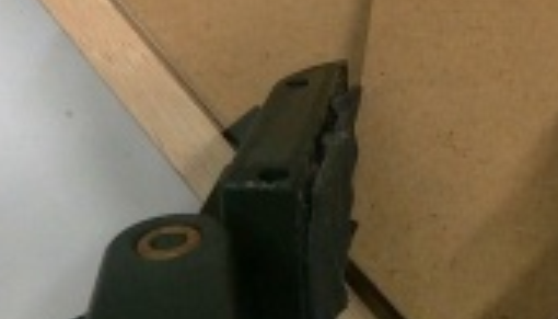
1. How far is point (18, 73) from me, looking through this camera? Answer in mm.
Estimated at 160 mm.
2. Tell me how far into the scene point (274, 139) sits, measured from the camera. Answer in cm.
That's 8.1 cm.
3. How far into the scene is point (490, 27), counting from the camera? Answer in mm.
Roughly 112 mm.
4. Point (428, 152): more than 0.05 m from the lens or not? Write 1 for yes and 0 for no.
1
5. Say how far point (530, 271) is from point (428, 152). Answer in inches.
Looks like 0.9 in.
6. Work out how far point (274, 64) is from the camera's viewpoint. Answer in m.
0.122 m from the camera.
